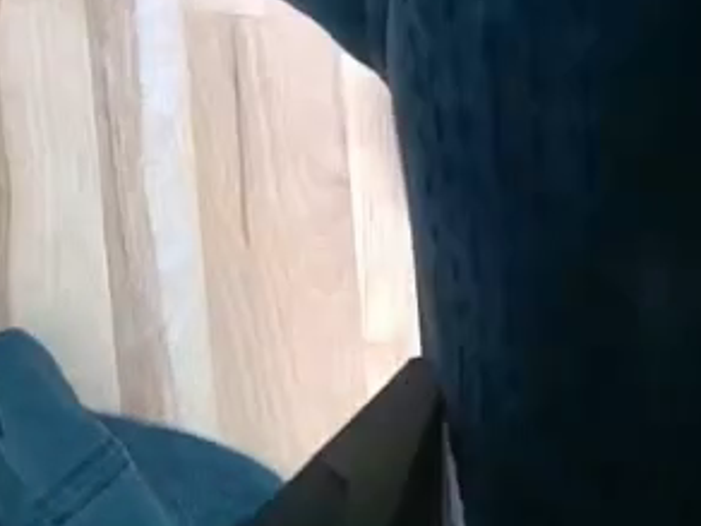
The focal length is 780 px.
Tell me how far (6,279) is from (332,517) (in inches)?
11.79

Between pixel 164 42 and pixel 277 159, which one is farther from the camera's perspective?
pixel 277 159

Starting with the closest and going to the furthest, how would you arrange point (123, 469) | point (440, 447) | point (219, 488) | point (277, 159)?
point (440, 447)
point (123, 469)
point (219, 488)
point (277, 159)

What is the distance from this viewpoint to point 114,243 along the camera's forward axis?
35.8 cm

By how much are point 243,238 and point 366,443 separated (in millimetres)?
326

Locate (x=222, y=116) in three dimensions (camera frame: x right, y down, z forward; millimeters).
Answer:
(-63, -73, 392)

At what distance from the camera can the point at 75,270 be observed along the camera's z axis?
0.347 m

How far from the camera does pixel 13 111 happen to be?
1.087 feet

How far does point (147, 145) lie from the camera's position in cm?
36.8

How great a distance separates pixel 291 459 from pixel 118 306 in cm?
12.5

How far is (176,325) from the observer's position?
1.231 feet

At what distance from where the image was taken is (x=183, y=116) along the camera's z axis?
0.379 metres

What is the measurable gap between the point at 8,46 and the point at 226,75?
0.101 meters

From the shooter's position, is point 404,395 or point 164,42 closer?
point 404,395

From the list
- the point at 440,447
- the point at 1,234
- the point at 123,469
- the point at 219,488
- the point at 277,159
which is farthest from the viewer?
the point at 277,159

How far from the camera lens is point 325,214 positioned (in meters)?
0.431

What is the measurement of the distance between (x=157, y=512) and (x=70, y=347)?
9.1 cm

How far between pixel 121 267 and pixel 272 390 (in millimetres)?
102

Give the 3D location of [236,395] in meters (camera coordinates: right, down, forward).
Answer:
(-0.056, 0.066, 0.395)

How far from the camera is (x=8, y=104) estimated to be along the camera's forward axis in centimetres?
33.0

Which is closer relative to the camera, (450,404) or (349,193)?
(450,404)

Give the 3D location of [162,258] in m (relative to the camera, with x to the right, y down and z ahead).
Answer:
(-0.087, -0.002, 0.371)

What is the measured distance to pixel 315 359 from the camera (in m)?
0.425
